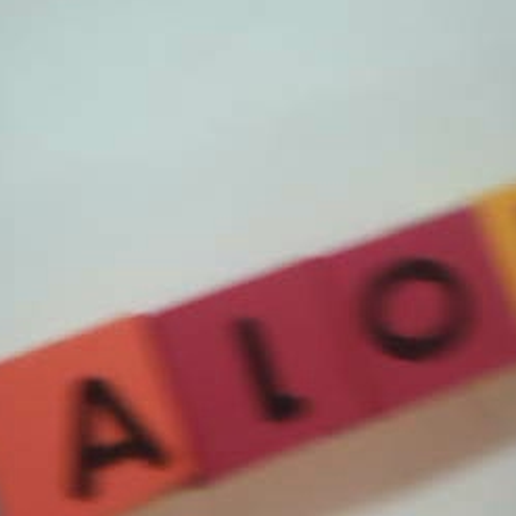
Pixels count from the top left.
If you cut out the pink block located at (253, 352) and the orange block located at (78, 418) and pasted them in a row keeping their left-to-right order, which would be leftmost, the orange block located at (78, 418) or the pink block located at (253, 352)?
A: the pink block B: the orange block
B
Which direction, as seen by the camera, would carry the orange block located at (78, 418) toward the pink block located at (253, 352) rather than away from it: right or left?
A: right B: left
A
